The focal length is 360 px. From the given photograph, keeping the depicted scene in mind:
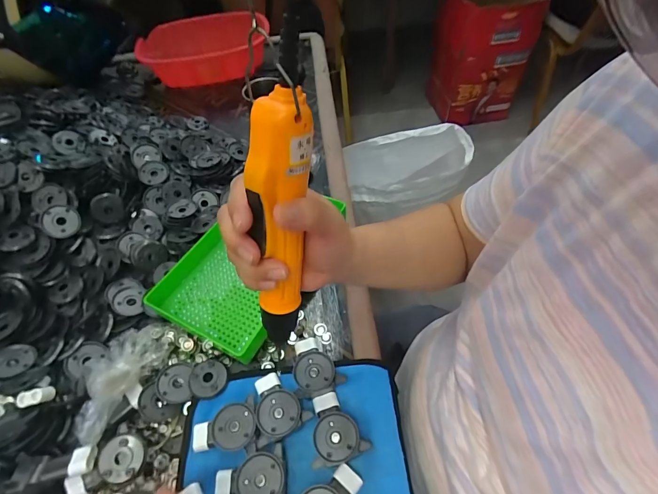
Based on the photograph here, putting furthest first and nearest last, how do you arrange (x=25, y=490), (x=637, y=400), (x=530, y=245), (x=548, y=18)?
(x=548, y=18) > (x=25, y=490) > (x=530, y=245) > (x=637, y=400)

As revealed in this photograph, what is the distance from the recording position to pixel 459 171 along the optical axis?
766 millimetres

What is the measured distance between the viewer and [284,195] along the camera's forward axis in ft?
0.711

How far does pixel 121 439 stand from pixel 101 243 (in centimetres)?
25.8

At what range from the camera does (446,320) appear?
0.449 metres

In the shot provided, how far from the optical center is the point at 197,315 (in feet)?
1.428

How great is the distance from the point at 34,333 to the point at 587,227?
0.557 meters

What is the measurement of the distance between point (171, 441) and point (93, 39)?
835 mm

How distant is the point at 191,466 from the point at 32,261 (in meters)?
0.314

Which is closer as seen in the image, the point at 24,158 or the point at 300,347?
the point at 300,347

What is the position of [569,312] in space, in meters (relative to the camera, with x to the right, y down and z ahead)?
(0.161, 0.044, 0.244)

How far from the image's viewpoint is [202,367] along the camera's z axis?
15.77 inches

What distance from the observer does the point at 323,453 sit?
331mm

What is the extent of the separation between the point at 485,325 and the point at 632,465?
0.134m

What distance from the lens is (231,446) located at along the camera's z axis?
0.340 meters

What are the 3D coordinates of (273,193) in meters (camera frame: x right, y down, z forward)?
(-0.032, -0.031, 0.211)

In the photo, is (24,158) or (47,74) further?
(47,74)

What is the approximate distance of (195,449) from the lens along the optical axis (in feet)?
1.159

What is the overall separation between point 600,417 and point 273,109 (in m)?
0.257

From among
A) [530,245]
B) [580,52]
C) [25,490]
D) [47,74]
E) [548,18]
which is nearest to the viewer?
[530,245]

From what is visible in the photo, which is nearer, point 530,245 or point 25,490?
point 530,245

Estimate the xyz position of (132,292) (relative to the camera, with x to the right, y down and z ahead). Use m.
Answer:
(-0.247, 0.058, 0.457)

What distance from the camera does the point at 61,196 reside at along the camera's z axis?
1.544 ft
